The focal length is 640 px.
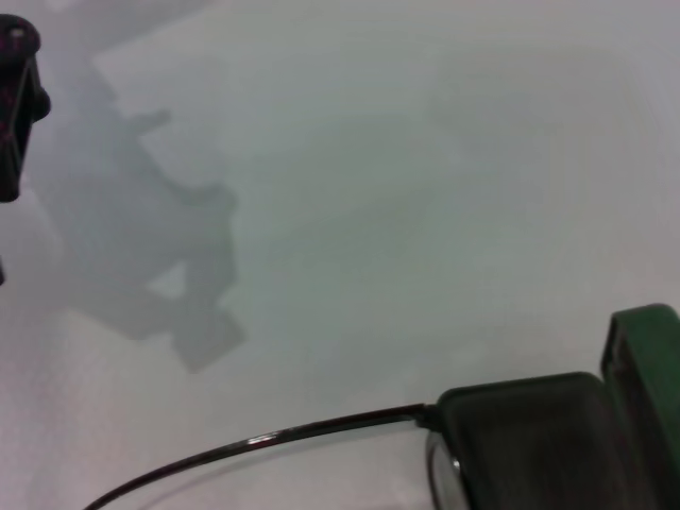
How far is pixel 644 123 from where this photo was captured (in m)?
0.35

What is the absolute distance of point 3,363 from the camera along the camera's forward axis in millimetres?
272

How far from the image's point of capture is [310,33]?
14.54 inches

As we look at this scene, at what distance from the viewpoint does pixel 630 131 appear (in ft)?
1.15

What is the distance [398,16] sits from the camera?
1.246 ft

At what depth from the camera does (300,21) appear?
37.3 centimetres

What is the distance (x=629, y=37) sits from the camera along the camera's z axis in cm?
38.4

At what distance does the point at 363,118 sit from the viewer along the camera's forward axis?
0.34 m
